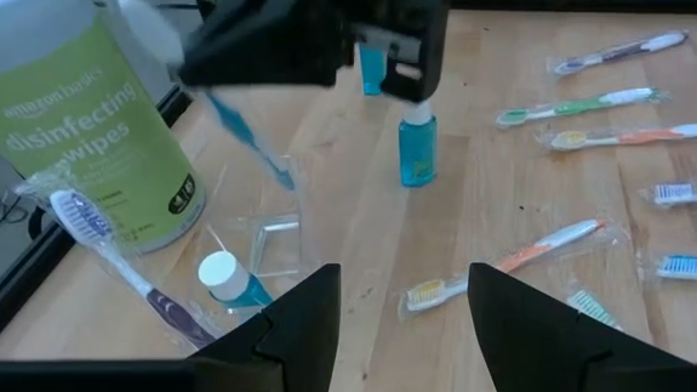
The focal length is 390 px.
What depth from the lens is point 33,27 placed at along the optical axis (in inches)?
8.90

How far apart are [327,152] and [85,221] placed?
25.8 centimetres

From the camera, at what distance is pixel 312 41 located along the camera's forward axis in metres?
0.21

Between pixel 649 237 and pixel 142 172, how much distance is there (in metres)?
0.41

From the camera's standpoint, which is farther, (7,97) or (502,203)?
(502,203)

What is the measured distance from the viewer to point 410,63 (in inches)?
7.88

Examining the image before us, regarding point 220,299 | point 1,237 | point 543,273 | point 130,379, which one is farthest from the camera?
point 1,237

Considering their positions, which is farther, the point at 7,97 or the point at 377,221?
the point at 377,221

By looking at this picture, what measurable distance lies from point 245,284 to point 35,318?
22.9 cm

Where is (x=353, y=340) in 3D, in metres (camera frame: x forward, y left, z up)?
(0.284, -0.004, -0.106)

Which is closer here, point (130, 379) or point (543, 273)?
point (130, 379)

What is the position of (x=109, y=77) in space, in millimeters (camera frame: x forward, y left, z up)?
(269, 159, 79)

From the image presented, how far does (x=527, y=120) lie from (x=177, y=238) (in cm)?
37.0

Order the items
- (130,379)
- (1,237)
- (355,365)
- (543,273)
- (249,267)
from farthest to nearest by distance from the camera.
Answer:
(1,237) > (249,267) > (543,273) > (355,365) > (130,379)

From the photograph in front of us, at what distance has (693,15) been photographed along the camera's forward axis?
49.7 cm

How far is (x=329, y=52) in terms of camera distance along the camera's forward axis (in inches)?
8.40

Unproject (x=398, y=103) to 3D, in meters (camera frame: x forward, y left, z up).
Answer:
(0.456, -0.058, 0.106)

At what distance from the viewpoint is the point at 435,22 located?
18.4 centimetres

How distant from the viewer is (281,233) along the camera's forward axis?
356 millimetres

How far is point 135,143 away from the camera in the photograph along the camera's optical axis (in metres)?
0.30

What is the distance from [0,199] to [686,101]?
7.685ft

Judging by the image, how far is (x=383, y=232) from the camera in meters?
0.34

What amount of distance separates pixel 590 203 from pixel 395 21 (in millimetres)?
251
